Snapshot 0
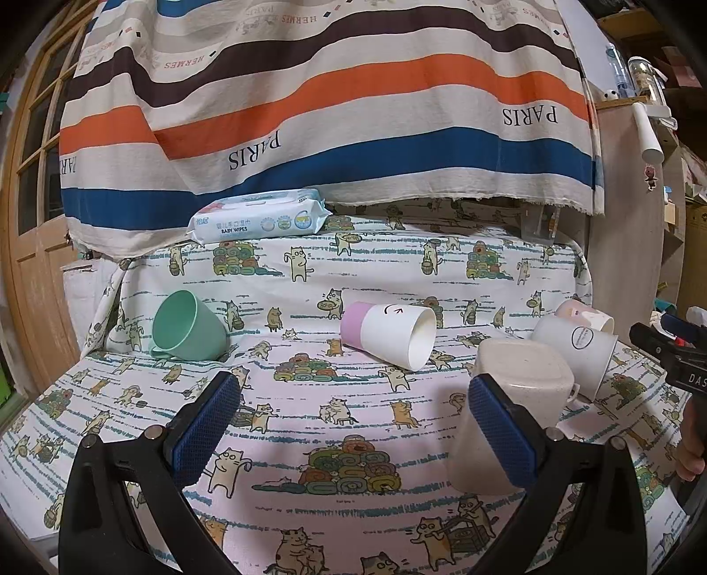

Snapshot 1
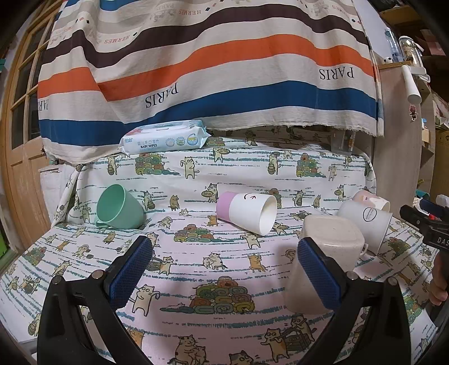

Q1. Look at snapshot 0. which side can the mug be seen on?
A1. Left.

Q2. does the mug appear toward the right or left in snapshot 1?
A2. Left.

